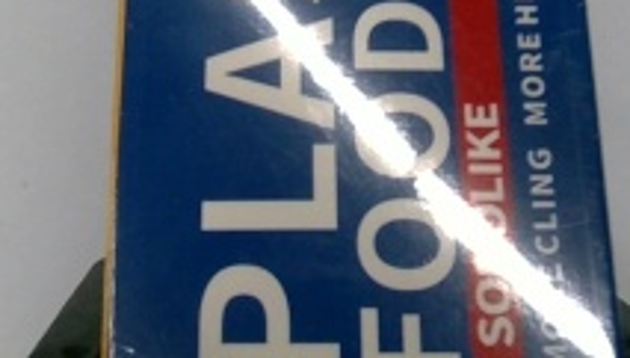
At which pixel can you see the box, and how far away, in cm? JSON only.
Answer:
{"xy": [356, 184], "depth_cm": 7.4}

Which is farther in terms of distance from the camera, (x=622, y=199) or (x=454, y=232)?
(x=622, y=199)

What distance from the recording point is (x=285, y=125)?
76 millimetres

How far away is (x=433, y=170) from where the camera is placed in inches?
2.92

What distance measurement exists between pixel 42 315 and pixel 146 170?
4.94 inches

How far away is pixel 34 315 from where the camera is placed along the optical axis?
17.7 cm

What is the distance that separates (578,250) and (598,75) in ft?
0.516

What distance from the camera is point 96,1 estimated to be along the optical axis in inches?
7.82

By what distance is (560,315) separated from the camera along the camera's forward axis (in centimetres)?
6.9

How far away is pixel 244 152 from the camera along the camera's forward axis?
7.5cm

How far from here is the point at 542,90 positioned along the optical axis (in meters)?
0.077

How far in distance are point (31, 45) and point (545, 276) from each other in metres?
0.173

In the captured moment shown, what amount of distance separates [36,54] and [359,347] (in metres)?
0.163

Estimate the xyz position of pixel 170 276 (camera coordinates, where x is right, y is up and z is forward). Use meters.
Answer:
(-0.016, -0.011, 0.071)

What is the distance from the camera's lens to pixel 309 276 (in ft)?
0.231

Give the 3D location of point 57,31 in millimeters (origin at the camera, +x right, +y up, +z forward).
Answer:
(-79, 45, 195)

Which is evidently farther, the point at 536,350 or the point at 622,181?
the point at 622,181
